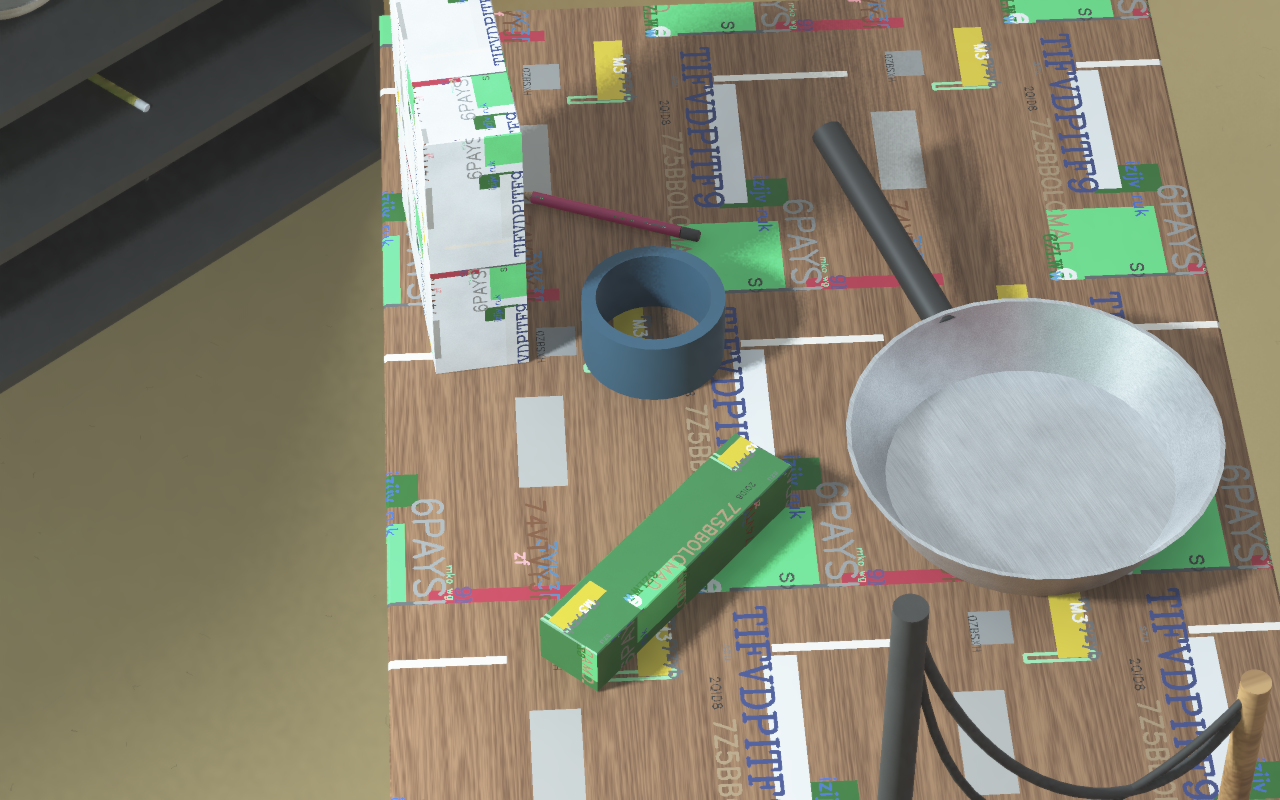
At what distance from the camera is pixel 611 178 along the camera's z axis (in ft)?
8.525

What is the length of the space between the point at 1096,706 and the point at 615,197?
53.2 cm

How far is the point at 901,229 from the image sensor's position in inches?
97.85

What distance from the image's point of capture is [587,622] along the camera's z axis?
2284mm

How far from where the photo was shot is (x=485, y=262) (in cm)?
240.4

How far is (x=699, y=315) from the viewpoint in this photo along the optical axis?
98.38 inches

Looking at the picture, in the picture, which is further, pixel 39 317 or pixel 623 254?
pixel 39 317

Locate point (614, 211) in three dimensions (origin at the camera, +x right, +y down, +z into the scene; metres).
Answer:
(-0.017, -0.129, 2.565)

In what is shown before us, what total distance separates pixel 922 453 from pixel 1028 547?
0.332 feet

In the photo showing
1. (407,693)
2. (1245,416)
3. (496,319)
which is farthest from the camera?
(1245,416)

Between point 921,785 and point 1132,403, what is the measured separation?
34.1cm

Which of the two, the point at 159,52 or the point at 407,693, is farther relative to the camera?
the point at 159,52

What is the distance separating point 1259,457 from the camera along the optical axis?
11.980 ft

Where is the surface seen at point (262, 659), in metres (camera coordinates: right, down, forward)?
(-0.350, 0.241, 3.482)

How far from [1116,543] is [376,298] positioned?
154.8 cm

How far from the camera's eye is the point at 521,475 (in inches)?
95.02

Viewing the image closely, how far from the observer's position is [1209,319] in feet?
8.226

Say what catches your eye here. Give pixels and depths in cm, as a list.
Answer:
- pan (1023, 426): 243.7 cm
